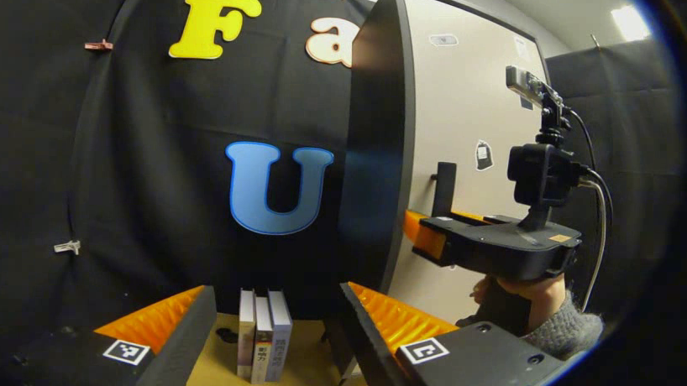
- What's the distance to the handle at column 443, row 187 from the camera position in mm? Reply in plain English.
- Roughly 348 mm from the viewpoint.
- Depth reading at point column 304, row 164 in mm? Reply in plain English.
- It's about 771 mm away.
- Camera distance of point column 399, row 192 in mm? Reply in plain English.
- It's about 368 mm away.
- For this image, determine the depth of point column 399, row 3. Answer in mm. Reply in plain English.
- Somewhere near 340 mm.
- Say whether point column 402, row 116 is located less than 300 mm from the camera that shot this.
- no
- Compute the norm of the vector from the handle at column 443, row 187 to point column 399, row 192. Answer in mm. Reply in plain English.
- Approximately 63 mm.
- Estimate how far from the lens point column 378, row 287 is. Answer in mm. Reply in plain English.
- Close to 389 mm.
